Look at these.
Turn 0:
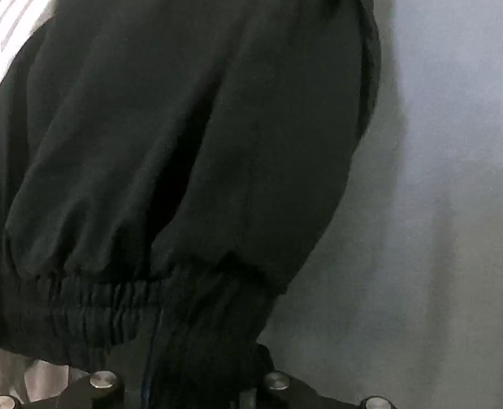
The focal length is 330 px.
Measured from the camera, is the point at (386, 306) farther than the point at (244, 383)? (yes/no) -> Yes
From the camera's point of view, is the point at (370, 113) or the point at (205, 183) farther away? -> The point at (370, 113)
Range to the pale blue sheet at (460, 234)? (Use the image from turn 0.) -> 12.0 centimetres
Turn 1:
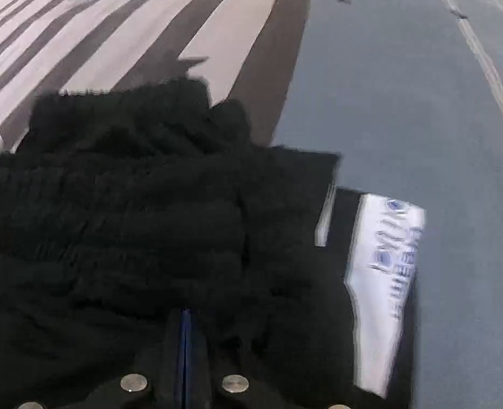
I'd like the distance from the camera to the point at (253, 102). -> 21.5 centimetres
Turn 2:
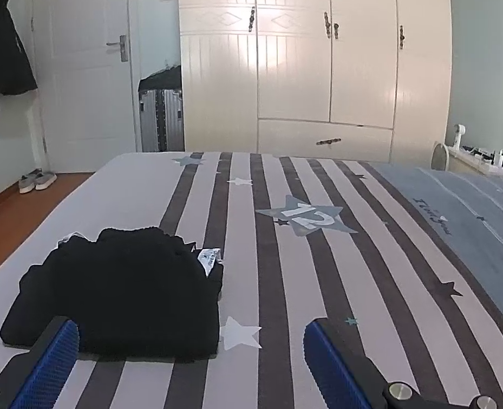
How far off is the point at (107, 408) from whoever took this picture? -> 28.6 centimetres
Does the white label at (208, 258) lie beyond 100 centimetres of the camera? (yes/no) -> No
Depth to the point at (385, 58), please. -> 155.5 centimetres
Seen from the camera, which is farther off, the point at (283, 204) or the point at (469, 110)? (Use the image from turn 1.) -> The point at (469, 110)
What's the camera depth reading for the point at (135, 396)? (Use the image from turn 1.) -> 7.1 centimetres
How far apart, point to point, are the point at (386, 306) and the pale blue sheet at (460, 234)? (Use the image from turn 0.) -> 4.4 centimetres
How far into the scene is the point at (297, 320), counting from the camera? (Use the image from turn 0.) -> 13.5 centimetres
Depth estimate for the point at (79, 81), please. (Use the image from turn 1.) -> 22.8 centimetres
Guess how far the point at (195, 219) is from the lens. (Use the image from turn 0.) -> 10.3 centimetres
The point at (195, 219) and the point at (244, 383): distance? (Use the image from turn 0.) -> 5.2 centimetres
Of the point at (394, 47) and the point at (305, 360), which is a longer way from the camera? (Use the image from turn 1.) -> The point at (394, 47)
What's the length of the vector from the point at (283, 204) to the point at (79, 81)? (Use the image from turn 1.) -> 18.9 centimetres
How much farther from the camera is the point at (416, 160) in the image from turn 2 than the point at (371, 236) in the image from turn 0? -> 163.1 centimetres
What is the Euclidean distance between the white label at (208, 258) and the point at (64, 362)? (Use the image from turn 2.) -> 42.3 centimetres
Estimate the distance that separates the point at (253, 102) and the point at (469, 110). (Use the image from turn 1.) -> 19.5 centimetres
